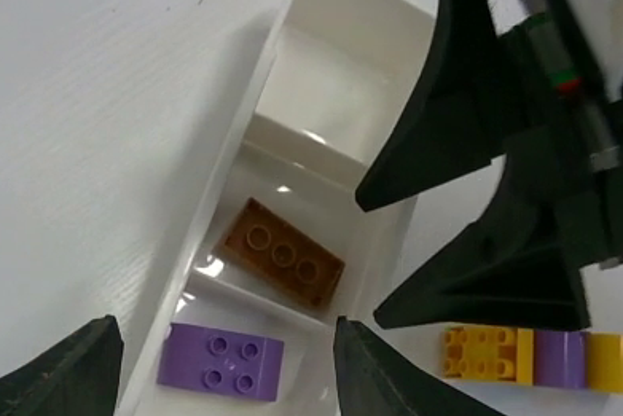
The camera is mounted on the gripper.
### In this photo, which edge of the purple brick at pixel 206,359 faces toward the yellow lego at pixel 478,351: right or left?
right

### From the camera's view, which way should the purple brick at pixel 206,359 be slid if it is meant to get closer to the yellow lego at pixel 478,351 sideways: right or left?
right

